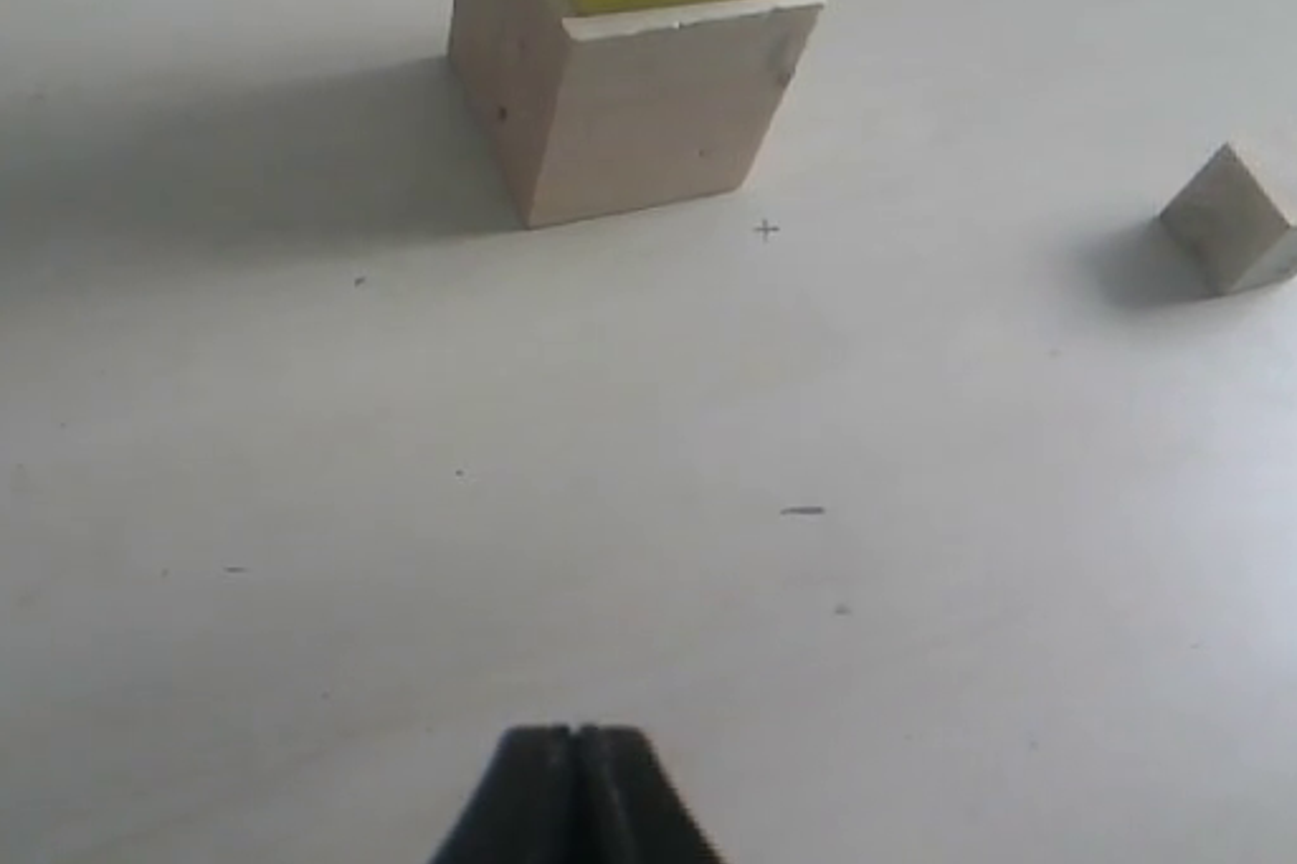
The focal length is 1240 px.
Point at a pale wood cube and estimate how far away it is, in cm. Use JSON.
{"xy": [619, 112], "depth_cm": 36.3}
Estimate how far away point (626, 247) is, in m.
0.401
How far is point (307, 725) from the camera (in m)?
0.313
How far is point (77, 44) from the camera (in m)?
0.400
